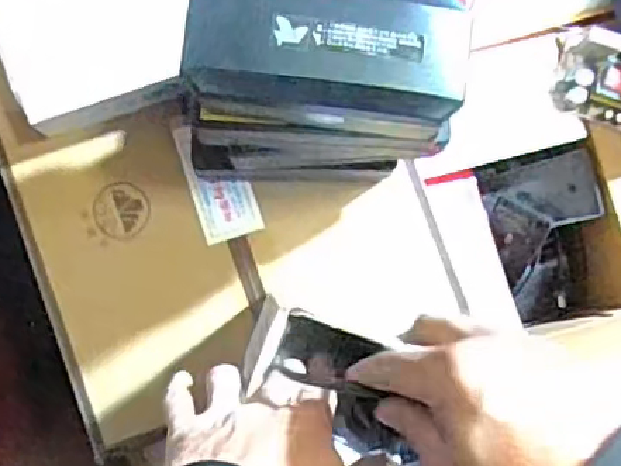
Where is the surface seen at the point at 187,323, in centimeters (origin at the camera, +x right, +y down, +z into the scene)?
(-10.3, 7.6, 69.8)

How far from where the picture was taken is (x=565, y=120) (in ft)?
3.507

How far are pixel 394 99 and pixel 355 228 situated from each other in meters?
0.232

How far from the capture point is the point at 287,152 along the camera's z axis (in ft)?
1.926

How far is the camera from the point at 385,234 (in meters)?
0.704

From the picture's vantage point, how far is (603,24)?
103.3 cm

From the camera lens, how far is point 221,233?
0.704 metres

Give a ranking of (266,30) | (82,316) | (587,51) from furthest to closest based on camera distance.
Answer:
1. (587,51)
2. (82,316)
3. (266,30)

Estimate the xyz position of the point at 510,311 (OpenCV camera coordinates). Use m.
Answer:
(0.259, 0.102, 1.078)

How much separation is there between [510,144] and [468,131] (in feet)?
0.188

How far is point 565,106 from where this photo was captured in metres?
1.063

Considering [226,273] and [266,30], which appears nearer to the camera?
[266,30]

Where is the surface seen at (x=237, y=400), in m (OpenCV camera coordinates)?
(-0.040, 0.092, 0.457)

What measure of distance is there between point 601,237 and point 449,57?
12.00 inches

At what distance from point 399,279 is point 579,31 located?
20.45 inches

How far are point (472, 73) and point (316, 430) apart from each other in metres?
0.746

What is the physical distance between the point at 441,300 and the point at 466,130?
43.9 centimetres

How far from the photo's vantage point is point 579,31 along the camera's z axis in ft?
3.431

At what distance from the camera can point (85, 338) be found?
0.691 m

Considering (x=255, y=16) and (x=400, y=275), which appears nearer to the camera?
(x=255, y=16)

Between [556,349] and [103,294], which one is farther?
[556,349]

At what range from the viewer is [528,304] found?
1159mm

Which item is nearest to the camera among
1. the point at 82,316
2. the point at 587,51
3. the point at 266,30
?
the point at 266,30
